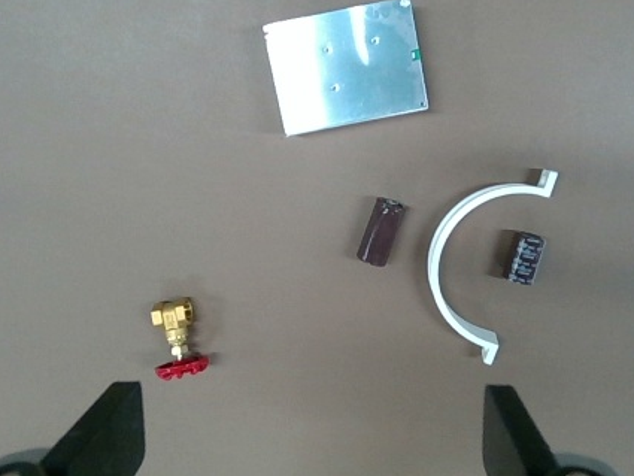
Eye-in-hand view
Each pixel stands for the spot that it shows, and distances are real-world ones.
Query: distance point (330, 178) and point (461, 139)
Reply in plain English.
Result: Just about 13.2 cm.
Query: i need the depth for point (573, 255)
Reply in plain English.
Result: I'd estimate 56.5 cm.
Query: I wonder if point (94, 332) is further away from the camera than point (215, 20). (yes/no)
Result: Yes
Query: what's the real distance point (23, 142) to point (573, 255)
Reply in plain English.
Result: Looks like 55.4 cm.
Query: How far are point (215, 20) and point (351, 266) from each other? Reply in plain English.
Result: Somewhere around 27.0 cm.
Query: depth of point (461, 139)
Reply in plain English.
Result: Depth: 54.6 cm.
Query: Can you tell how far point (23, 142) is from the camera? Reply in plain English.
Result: Approximately 57.2 cm.
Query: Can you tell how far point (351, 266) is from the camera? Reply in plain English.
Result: Its depth is about 58.3 cm.
